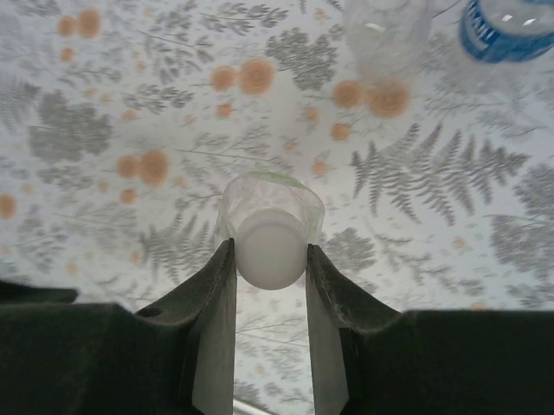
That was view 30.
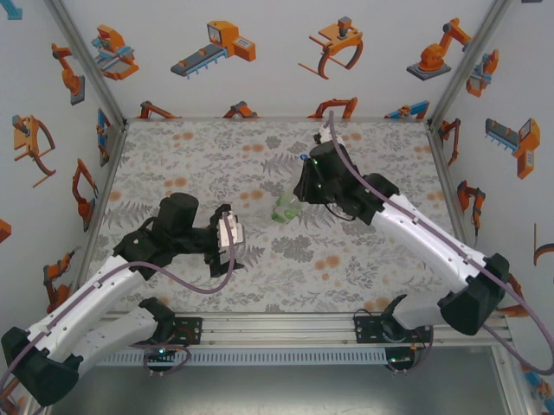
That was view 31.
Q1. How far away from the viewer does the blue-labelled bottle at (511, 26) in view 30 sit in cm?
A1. 20.5 centimeters.

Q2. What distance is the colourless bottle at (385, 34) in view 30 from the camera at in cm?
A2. 33.8 centimeters.

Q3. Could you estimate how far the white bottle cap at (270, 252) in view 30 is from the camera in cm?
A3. 12.9 centimeters.

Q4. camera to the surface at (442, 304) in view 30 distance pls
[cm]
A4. 33.4 centimeters.

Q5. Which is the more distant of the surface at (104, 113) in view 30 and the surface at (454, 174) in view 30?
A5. The surface at (104, 113) in view 30.

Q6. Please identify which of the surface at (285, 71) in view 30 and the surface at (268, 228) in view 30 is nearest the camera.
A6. The surface at (268, 228) in view 30.

